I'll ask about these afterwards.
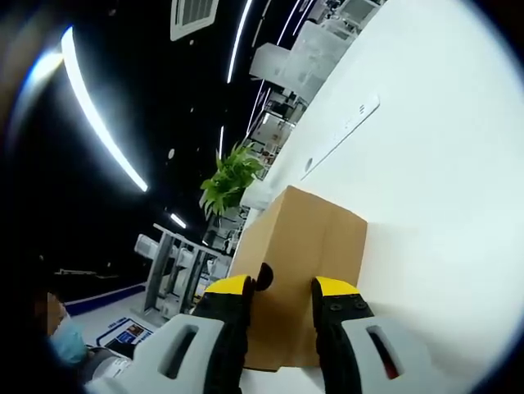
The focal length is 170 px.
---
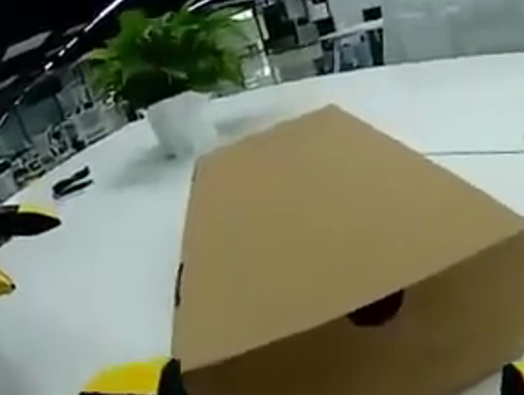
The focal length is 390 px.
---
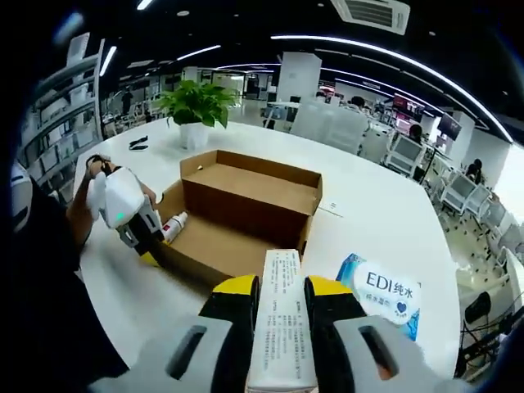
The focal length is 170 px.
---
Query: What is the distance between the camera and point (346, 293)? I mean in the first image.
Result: 3.2 inches.
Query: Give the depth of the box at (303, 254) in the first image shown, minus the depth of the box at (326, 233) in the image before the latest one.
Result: -2.7 inches.
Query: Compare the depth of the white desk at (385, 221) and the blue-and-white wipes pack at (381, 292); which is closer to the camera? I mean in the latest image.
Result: The blue-and-white wipes pack.
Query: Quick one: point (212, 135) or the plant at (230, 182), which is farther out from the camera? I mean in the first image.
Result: Point (212, 135).
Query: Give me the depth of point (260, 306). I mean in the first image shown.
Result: 3.9 inches.
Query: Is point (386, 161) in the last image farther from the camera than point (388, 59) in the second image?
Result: Yes.
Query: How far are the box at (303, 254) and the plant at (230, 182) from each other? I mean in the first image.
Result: 26.5 inches.
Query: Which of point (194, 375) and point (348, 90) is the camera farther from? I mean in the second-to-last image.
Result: Point (348, 90).
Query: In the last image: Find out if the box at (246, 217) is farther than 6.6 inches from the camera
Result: Yes.
